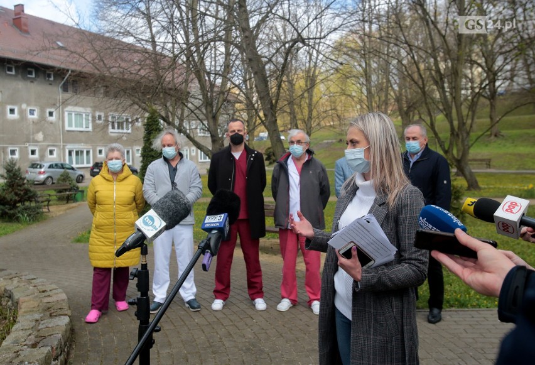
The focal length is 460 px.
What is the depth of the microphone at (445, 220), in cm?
183.2
